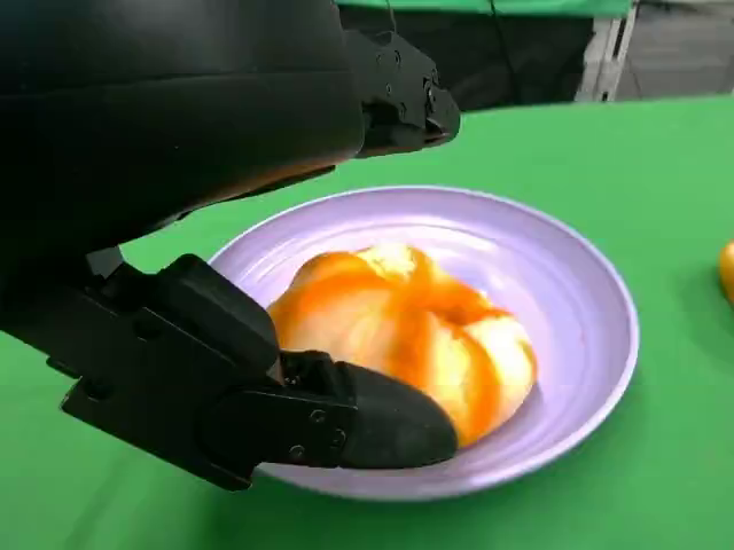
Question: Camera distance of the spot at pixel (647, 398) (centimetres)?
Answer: 18.3 centimetres

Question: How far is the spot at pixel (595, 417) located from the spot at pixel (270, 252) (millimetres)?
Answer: 183 millimetres

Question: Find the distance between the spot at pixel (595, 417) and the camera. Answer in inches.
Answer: 5.7 inches

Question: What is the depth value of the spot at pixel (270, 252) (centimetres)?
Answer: 25.8 centimetres

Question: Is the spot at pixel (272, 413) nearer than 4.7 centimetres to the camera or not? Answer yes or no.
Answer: no

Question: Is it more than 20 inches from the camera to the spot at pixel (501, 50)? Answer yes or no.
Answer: yes

